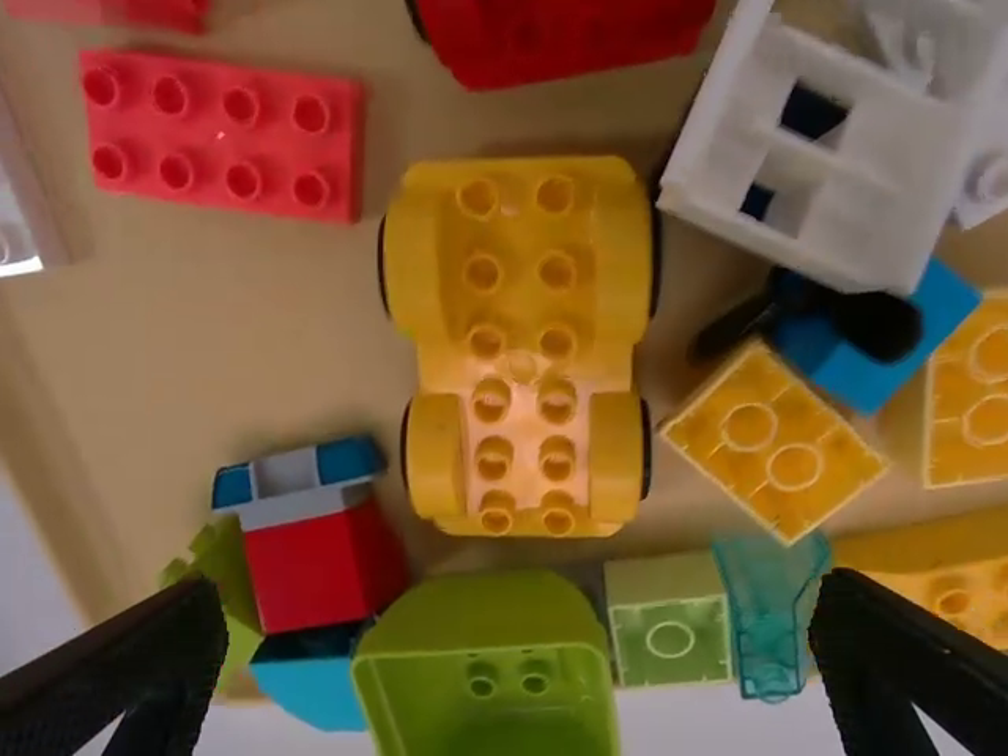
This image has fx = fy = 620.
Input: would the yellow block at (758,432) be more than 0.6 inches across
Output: yep
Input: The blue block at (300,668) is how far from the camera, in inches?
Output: about 6.9 inches
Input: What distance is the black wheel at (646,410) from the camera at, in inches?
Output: about 6.0 inches
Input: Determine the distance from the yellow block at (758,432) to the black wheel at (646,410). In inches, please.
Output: about 1.1 inches
